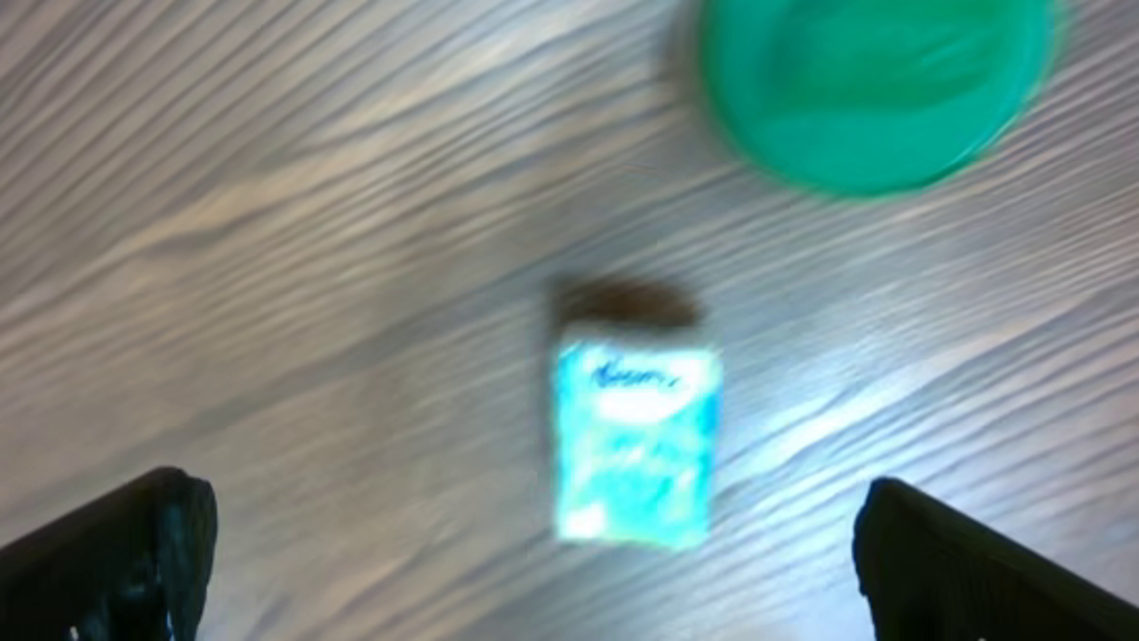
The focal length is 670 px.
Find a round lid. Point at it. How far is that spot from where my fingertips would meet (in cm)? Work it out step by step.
Where the fingertips would meet: pixel (520, 508), depth: about 9.5 cm
Round lid: pixel (881, 13), depth: about 12.6 cm
Ahead = object depth - fingertip depth = 12.6 - 9.5 = 3.1 cm
Right of the fingertips: about 6.8 cm
Down from the fingertips: about -8.2 cm
Total distance = sqrt(ahead^2 + right^2 + down^2) = sqrt(3.1^2 + 6.8^2 + (-8.2)^2) = 11.1 cm
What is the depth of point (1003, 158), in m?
0.210
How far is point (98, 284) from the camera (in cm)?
25.7
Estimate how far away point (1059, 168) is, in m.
0.209
